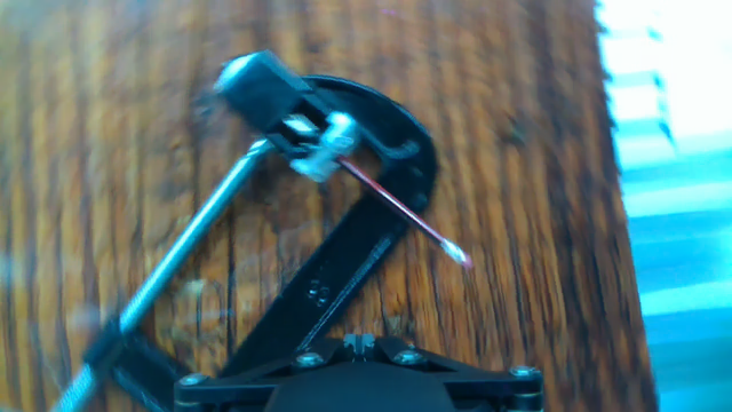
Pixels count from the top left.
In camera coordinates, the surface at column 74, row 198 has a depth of 41.6 centimeters.
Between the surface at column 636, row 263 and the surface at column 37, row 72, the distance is 50.0 centimeters.
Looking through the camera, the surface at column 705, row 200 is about 39.8 centimeters away.
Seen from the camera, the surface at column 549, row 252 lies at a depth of 39.9 centimeters.
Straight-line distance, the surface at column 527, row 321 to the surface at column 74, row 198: 37.0 centimeters.
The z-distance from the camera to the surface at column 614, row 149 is 40.3 centimeters.
